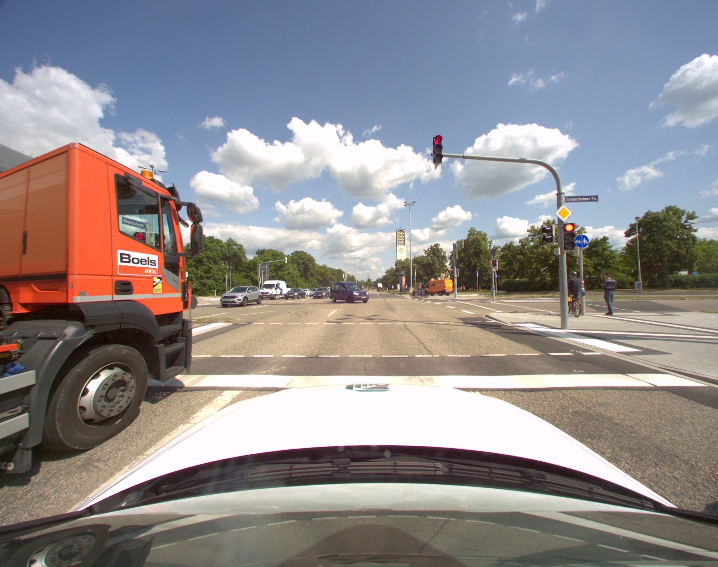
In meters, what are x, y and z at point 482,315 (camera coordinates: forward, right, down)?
(12.01, 5.32, 1.49)

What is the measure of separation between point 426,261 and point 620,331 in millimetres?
46431

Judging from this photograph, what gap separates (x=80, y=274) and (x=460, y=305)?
16.7 m

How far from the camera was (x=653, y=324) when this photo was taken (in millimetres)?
8740

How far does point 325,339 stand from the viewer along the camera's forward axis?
735 cm

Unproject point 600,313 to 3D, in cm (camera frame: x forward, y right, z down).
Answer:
(1173, 1030, 138)

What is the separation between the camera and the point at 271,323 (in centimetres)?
1041

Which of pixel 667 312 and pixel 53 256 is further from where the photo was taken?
pixel 667 312

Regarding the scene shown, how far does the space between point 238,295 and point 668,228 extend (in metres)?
44.6

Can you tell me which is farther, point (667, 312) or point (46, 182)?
point (667, 312)

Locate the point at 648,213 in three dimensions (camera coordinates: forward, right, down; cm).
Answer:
(3157, 3343, -790)

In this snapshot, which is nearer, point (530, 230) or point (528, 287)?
point (530, 230)

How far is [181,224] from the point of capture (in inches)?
147

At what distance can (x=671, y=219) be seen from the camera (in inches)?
1171

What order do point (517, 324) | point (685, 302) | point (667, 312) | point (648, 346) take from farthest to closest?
point (685, 302) > point (667, 312) > point (517, 324) > point (648, 346)

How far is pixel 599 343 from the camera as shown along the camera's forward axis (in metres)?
6.29

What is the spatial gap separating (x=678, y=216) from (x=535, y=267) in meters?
14.6

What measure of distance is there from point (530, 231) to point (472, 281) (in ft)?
56.7

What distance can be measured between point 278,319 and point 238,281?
4923cm

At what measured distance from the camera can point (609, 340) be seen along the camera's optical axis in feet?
21.5

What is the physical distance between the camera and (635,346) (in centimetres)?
596

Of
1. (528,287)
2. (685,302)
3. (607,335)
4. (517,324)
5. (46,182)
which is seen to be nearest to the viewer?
(46,182)

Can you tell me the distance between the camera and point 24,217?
2090mm
